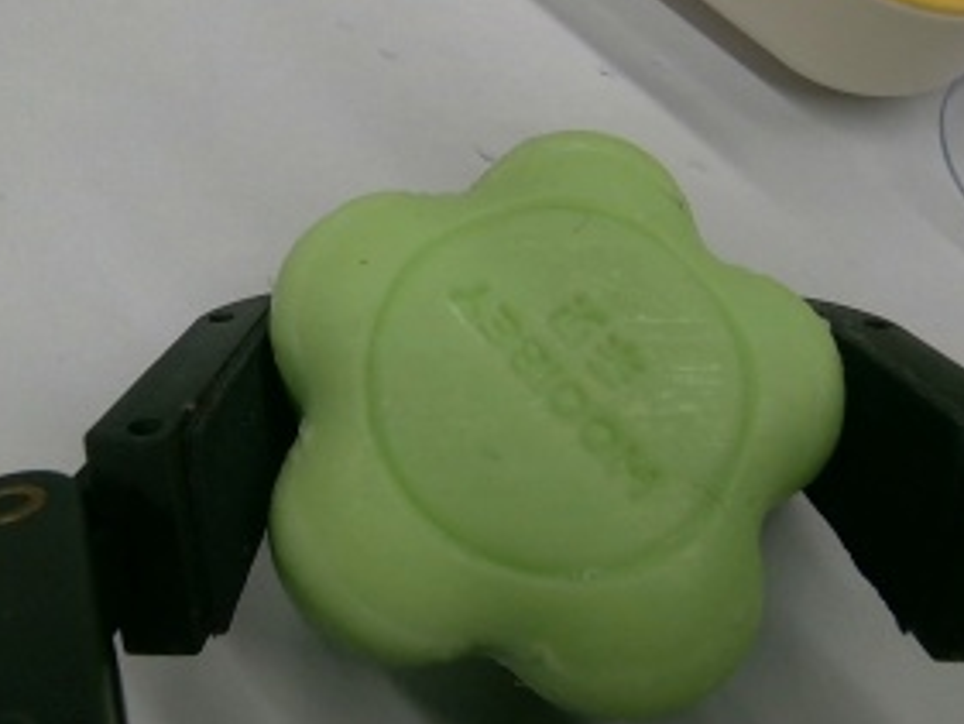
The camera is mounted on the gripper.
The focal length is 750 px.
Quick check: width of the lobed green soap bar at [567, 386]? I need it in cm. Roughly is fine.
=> 5 cm.
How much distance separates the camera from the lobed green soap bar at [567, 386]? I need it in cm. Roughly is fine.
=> 6 cm.
